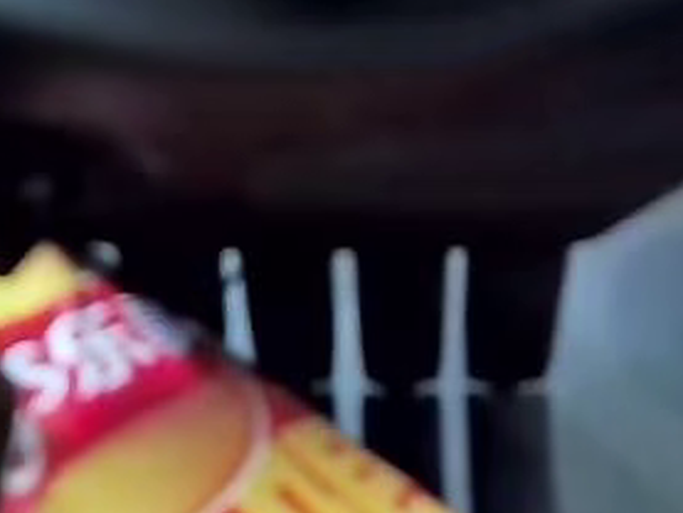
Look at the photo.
Out of the spot at (551,40) and the spot at (228,504), closest to the camera is the spot at (551,40).
By my estimate, the spot at (563,85) is five centimetres from the camera.
Between the spot at (652,398) and the spot at (53,425), the object deeper in the scene is the spot at (652,398).
